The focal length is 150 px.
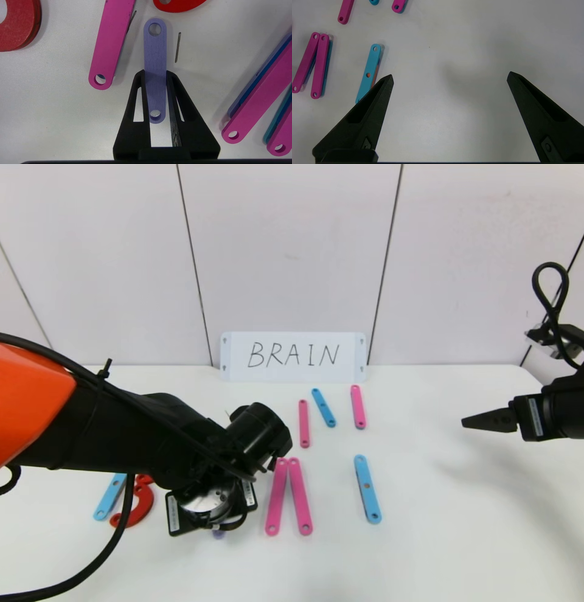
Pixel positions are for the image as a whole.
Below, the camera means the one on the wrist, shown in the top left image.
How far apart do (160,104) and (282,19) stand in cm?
11.7

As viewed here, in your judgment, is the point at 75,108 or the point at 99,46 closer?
the point at 99,46

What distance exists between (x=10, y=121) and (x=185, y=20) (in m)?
0.193

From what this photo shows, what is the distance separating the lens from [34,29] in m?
0.116

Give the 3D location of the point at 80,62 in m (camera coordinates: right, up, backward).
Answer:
(-0.056, 0.016, -0.129)

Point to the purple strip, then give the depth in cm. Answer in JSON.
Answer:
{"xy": [155, 68], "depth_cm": 11.7}

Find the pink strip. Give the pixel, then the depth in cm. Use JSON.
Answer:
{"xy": [109, 43], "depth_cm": 11.4}

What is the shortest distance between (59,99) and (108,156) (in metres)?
0.079

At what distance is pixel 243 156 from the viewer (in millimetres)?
155

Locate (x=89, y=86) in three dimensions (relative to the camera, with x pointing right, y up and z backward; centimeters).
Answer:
(-5.1, -0.6, -13.5)

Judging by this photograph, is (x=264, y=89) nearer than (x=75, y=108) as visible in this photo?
Yes

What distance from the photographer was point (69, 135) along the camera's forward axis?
152 mm

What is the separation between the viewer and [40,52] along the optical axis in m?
0.127

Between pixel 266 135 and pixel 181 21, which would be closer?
pixel 181 21

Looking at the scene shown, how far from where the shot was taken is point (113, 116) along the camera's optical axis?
0.144m

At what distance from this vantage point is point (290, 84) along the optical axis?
130 mm

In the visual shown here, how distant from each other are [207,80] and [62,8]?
13.5 centimetres

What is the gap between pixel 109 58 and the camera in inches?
4.64

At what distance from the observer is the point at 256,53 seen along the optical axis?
0.403 feet
